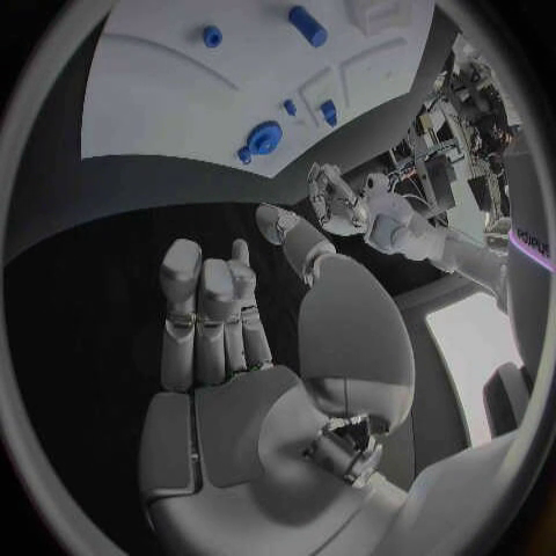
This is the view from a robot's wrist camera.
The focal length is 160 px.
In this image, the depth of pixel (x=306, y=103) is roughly 183 millimeters.
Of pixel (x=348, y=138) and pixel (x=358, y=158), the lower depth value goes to pixel (x=348, y=138).
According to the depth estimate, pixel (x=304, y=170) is 464 millimeters from the camera.
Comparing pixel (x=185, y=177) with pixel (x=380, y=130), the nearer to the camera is pixel (x=185, y=177).
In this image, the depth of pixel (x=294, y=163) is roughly 387 millimeters.
